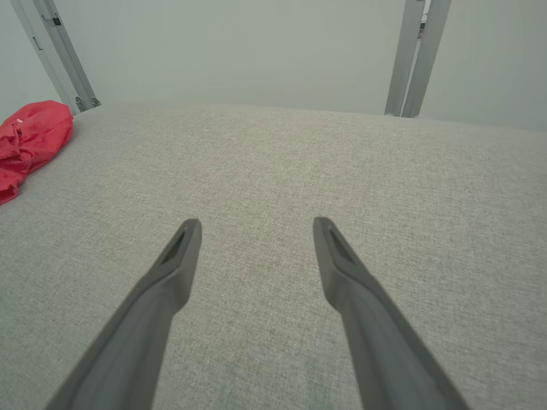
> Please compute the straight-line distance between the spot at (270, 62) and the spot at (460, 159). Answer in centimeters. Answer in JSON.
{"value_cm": 53}
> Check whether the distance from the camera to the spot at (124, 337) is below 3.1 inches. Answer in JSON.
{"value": true}
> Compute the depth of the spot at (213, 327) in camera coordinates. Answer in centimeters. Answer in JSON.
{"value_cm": 18}
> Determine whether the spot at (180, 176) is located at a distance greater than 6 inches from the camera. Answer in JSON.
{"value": true}
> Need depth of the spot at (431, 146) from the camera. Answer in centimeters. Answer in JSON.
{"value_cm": 33}
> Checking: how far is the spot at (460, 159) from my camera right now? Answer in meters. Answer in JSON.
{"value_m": 0.30}
